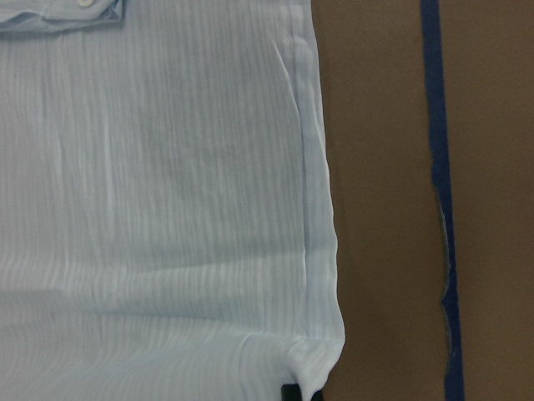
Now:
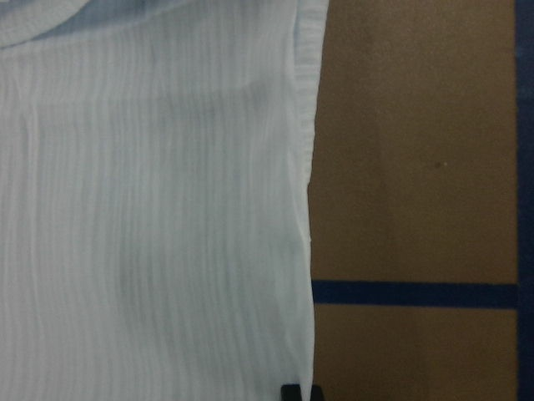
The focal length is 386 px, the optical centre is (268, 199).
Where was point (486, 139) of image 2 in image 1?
out of view
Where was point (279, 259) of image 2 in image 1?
out of view
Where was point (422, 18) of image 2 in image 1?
out of view
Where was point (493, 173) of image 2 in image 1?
out of view
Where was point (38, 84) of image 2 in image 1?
out of view
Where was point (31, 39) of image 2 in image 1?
out of view
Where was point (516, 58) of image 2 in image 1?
out of view
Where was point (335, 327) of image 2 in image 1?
out of view
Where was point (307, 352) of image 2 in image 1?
out of view
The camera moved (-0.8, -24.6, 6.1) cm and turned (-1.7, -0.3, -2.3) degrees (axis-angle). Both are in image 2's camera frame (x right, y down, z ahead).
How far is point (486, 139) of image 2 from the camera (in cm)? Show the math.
Same point in image 1: out of view, so can't triangulate
Depth by eye ≈ 15.1 cm
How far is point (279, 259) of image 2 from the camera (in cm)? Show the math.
Same point in image 1: out of view, so can't triangulate
Depth by eye ≈ 15.9 cm
